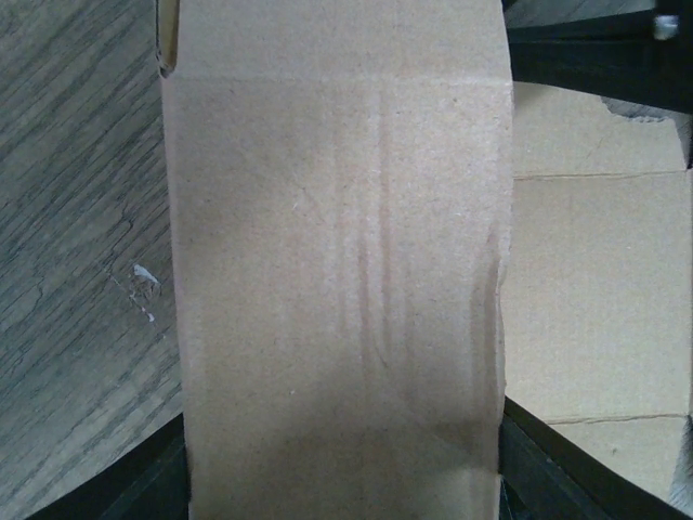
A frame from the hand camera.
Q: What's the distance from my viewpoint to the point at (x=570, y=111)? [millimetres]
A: around 167 millimetres
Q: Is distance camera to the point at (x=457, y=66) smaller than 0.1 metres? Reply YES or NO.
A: YES
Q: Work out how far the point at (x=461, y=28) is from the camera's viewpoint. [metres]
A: around 0.07 metres
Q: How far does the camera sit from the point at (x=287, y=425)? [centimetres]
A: around 7 centimetres
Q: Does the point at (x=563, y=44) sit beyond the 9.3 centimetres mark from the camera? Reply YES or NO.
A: YES
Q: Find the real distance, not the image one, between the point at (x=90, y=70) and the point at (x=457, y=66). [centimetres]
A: around 16 centimetres
